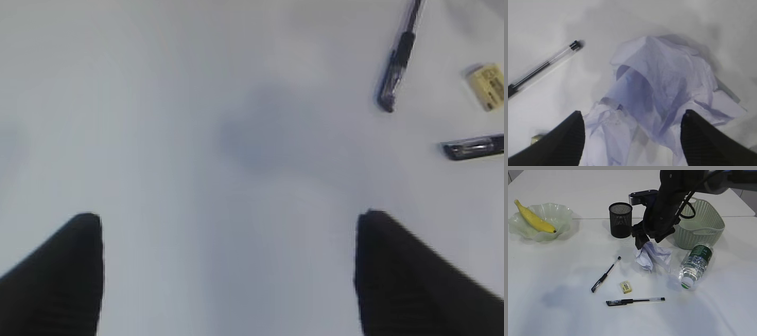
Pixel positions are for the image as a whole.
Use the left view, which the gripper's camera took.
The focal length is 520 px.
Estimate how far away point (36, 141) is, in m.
0.350
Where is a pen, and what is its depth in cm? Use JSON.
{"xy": [407, 46], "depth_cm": 40.4}
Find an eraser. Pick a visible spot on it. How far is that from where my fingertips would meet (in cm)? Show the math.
Where the fingertips would meet: pixel (230, 248), depth ~ 12.0 cm
Eraser: pixel (491, 85), depth ~ 40.2 cm
Ahead = object depth - fingertip depth = 40.2 - 12.0 = 28.2 cm
Right of the fingertips ~ 20.4 cm
Down from the fingertips ~ -5.2 cm
Total distance = sqrt(ahead**2 + right**2 + down**2) = sqrt(28.2**2 + 20.4**2 + (-5.2)**2) = 35.2 cm
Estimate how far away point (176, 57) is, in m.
0.381
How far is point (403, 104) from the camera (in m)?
0.398
